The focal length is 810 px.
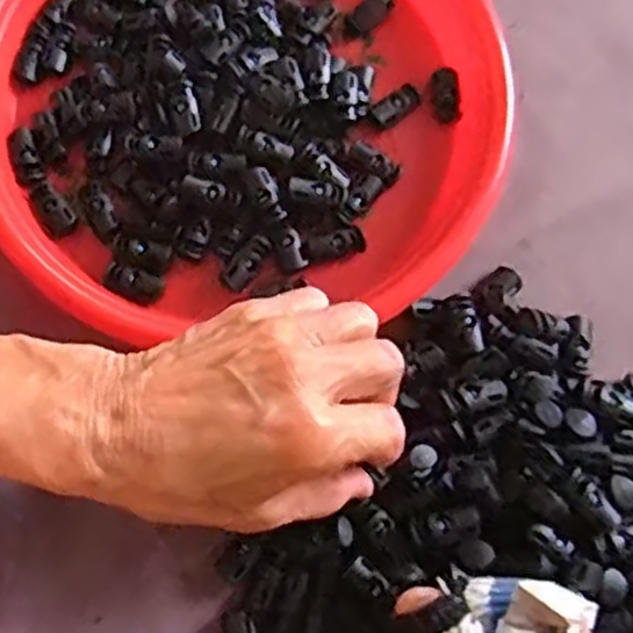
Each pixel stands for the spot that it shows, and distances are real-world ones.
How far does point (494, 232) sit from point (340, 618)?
0.184m

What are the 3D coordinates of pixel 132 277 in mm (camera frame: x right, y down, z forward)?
(-85, -18, 368)

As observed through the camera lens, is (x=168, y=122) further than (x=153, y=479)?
Yes

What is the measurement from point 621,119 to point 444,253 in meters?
0.128

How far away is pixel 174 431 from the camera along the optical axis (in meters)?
0.269

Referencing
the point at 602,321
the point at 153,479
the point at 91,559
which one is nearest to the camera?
the point at 153,479

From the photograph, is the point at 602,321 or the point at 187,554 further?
the point at 602,321

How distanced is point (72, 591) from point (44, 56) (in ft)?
0.823

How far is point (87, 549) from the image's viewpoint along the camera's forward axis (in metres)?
0.350

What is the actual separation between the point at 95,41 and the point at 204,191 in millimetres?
103

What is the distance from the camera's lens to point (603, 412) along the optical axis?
36.0cm

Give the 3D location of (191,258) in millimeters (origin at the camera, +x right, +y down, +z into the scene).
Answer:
(-59, -27, 373)

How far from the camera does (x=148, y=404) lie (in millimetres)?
273

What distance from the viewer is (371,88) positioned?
398 millimetres

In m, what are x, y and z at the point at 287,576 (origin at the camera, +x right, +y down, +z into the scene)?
(-0.013, 0.105, 0.344)

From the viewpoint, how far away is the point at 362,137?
39.0 centimetres

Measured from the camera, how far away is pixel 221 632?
34.4 cm

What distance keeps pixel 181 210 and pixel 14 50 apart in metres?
0.123

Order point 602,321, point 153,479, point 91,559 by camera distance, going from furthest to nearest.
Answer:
1. point 602,321
2. point 91,559
3. point 153,479

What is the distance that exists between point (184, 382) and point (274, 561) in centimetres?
10.7

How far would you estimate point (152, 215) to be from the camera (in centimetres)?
36.8

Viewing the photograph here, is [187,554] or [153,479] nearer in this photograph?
[153,479]

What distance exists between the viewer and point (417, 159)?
400mm
